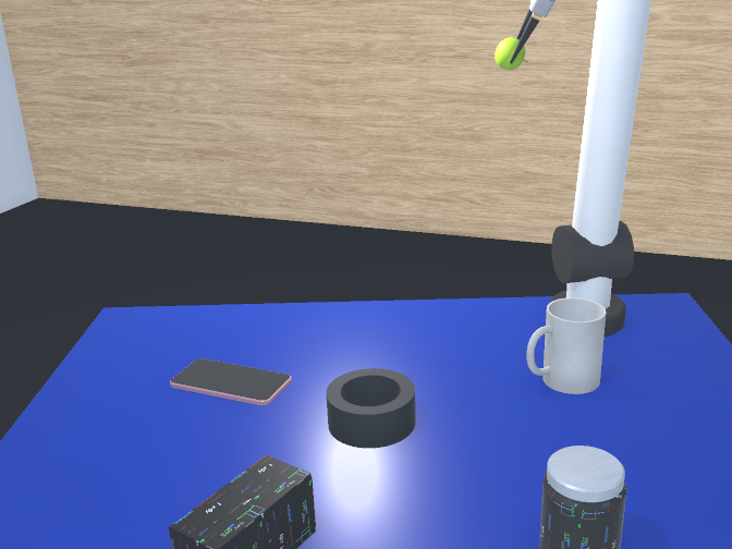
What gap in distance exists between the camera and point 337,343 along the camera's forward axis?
123.6cm

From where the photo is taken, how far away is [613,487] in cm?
72.6

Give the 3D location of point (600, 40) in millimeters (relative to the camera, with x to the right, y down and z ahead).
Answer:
(312, -311, 1051)

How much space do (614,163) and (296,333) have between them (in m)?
0.55

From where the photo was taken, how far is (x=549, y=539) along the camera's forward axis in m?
0.77

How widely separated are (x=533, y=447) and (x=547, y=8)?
79.6 centimetres

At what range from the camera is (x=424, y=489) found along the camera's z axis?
0.90 metres

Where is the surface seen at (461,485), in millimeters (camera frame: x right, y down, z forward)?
(108, 239, 903)

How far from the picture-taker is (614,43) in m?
1.04

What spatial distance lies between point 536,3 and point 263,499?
0.99 meters

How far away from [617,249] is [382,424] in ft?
1.53

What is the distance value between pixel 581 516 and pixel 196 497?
0.43 metres

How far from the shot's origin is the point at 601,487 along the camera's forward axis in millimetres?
725

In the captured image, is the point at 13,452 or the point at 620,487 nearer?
the point at 620,487

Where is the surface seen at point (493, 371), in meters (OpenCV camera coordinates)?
(0.183, 0.139, 1.135)

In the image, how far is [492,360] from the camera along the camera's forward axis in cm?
116.7

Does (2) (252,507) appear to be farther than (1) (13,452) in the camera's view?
No

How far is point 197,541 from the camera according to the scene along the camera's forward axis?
732 millimetres

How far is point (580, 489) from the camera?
0.72 m

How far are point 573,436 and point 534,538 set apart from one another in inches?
7.76
